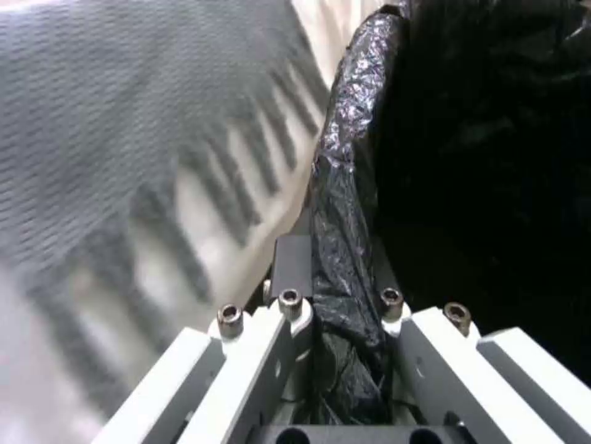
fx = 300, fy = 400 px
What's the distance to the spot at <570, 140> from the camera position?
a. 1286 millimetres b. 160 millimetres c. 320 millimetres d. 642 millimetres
b.
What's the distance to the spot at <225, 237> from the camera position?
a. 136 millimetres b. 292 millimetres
b.
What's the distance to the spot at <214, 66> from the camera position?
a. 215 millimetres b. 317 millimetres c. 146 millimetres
b.
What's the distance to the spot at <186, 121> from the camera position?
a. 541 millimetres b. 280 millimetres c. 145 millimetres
b.
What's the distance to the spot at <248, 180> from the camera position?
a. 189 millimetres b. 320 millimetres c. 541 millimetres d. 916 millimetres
b.
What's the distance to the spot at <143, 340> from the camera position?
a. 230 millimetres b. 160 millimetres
a.
